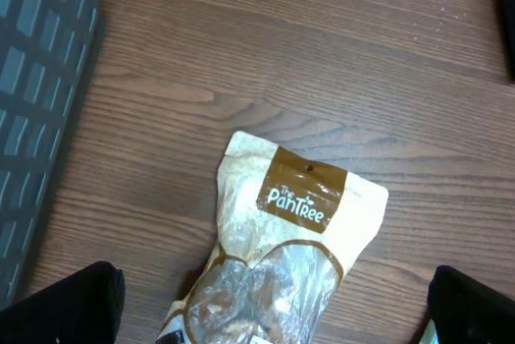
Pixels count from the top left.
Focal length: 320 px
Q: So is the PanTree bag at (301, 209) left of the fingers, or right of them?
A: right
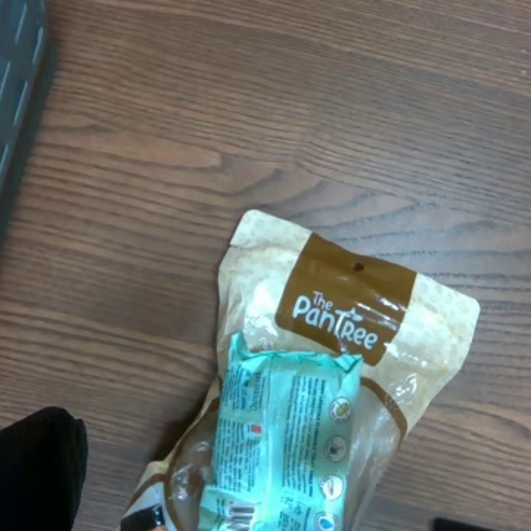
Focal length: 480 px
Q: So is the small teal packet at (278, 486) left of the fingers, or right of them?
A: left
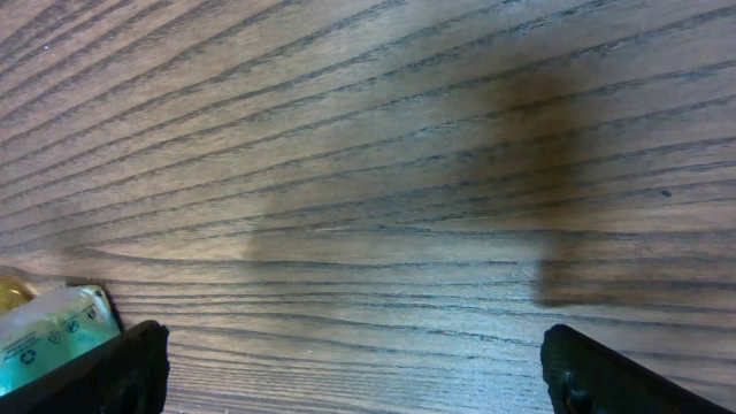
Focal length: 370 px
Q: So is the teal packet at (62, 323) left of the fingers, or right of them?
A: left
